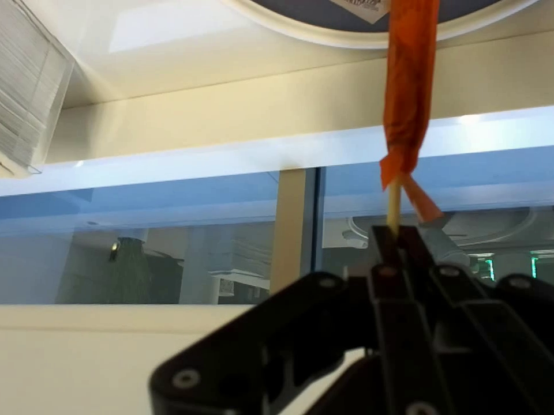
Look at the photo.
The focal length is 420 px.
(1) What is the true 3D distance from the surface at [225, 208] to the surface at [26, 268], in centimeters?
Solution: approximately 64.2 cm
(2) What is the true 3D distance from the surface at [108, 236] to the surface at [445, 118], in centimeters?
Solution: approximately 104.3 cm
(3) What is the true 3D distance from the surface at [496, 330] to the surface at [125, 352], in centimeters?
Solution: approximately 62.8 cm
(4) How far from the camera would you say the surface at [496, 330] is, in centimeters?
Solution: approximately 8.9 cm
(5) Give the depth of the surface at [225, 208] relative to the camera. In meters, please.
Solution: approximately 0.858 m
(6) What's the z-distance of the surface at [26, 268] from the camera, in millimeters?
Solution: approximately 1162 mm
